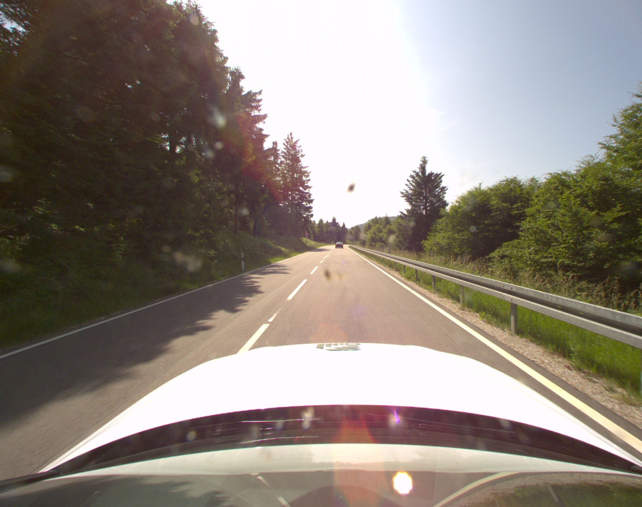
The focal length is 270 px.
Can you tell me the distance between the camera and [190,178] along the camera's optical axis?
41.3 ft

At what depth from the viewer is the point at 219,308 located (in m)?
6.58

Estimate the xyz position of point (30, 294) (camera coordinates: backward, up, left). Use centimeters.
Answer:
(-691, -95, 689)

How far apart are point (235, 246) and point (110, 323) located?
16375 mm

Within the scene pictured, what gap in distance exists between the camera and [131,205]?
10590mm

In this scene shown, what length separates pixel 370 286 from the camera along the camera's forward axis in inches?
357

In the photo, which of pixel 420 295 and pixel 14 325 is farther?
pixel 420 295

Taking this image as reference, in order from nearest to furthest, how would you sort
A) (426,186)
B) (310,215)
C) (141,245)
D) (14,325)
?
(14,325), (141,245), (426,186), (310,215)

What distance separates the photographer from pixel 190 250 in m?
15.4

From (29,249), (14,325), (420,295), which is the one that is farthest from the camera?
(29,249)

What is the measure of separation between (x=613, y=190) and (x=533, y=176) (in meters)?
9.50

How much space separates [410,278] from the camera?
34.7ft

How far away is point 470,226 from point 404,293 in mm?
13656

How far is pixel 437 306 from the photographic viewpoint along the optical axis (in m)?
6.10

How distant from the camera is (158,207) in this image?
12.6m

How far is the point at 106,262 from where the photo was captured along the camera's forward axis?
10.1 m

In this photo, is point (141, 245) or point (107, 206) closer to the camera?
point (107, 206)

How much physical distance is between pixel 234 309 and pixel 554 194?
13570 mm

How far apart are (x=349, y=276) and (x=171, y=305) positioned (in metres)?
6.75

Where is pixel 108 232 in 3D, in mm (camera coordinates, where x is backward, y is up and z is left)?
(-11078, 833, 8295)

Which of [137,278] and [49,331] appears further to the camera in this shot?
[137,278]

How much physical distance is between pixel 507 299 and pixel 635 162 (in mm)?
10520

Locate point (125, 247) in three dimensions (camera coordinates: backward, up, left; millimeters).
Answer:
(-11137, 240, 7659)
